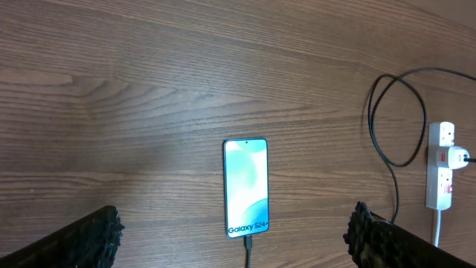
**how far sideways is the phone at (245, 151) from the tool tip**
1.2 cm right

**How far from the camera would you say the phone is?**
39.1 cm

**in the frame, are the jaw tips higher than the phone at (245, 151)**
no

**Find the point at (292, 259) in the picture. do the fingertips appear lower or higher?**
higher

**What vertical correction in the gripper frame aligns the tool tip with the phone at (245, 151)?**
12.4 cm down

